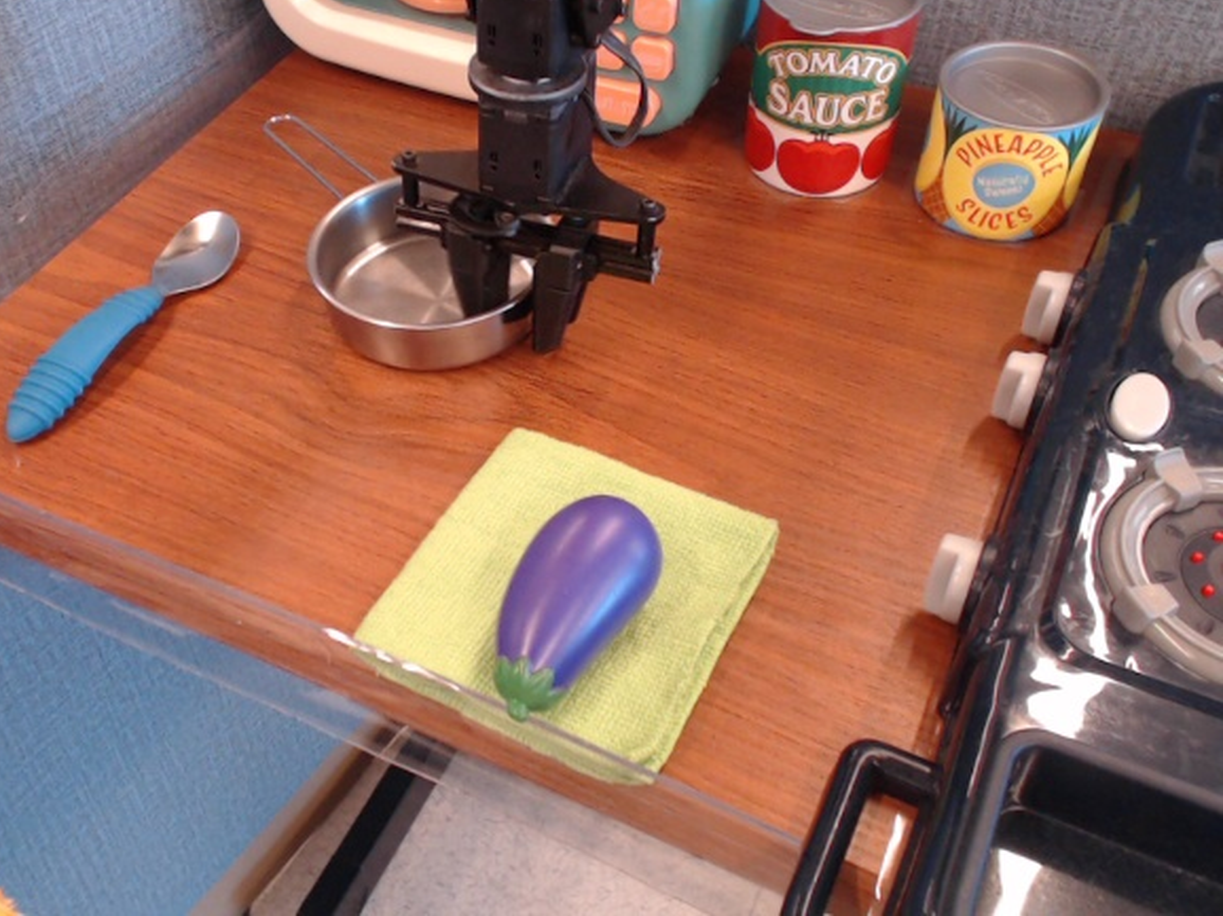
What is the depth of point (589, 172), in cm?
47.5
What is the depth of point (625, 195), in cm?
46.3
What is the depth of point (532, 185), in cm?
45.5
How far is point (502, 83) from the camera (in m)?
0.429
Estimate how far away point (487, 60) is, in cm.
43.2
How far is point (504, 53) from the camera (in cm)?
42.8
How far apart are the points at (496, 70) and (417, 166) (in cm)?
5.7
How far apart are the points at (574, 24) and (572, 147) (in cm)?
5.2
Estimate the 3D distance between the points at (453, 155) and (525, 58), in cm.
6.6
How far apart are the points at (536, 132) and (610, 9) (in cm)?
4.8
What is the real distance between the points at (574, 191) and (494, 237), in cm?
3.8
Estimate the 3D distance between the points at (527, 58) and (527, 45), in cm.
0.4
